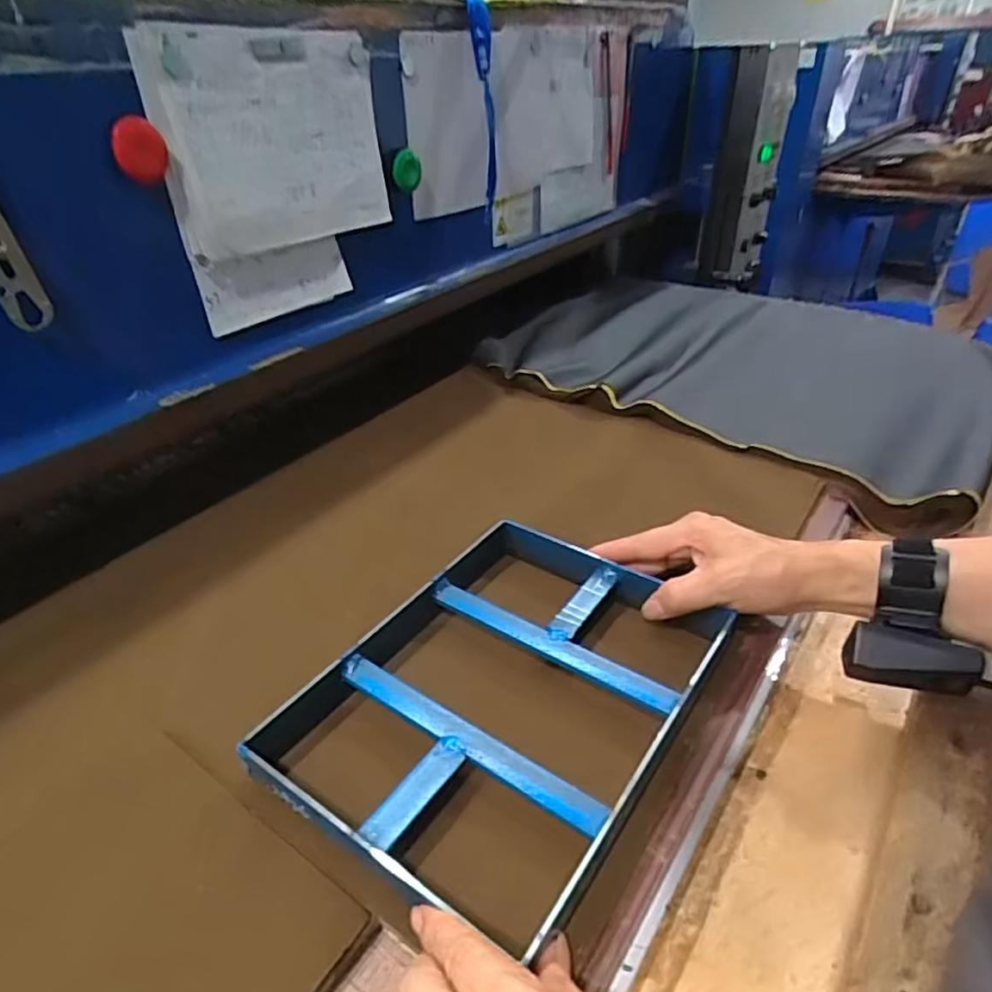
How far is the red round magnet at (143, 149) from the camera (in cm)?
46.6
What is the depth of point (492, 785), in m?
0.393
